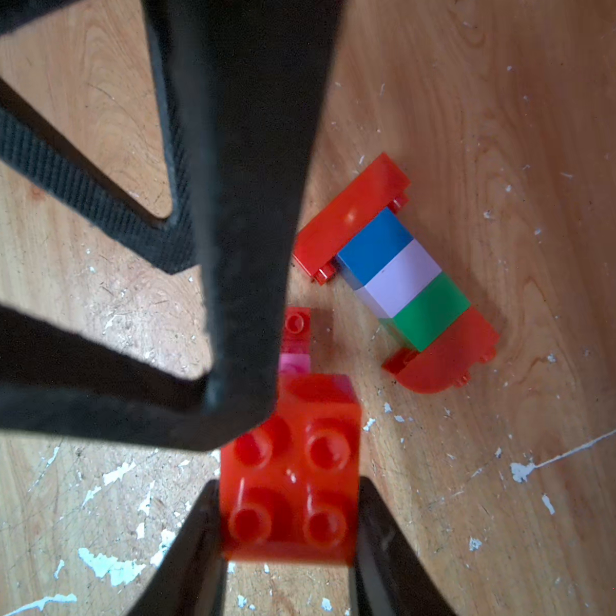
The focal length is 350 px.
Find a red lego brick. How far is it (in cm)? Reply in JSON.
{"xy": [290, 467], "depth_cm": 7.2}
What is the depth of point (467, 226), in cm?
19.2
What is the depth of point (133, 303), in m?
0.203
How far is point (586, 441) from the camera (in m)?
0.184
